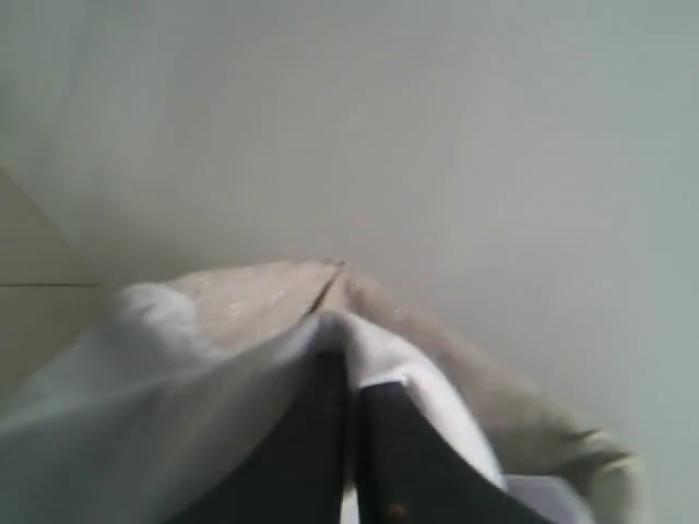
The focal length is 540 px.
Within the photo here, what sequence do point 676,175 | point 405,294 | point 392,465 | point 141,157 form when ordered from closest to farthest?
1. point 392,465
2. point 676,175
3. point 405,294
4. point 141,157

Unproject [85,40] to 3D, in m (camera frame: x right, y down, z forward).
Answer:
(-0.333, -0.253, 0.690)

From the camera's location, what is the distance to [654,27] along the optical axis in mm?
449

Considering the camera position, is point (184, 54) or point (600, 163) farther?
point (184, 54)

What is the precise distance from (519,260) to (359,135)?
0.206m

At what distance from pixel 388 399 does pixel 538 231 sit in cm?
45.6

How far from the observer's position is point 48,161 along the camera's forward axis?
2.452 feet

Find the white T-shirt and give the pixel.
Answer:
(165, 372)

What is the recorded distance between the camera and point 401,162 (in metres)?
0.554

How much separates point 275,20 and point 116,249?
36.7cm

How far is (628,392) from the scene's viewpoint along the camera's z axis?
1.654 feet

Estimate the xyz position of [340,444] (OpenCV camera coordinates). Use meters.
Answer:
(-0.001, 0.032, 0.085)

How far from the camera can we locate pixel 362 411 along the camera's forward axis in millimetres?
93

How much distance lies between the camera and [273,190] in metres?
0.617

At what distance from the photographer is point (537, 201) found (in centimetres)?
50.9

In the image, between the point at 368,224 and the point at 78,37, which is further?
the point at 78,37

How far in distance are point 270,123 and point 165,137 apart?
0.149 meters

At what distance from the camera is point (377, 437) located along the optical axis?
82 millimetres
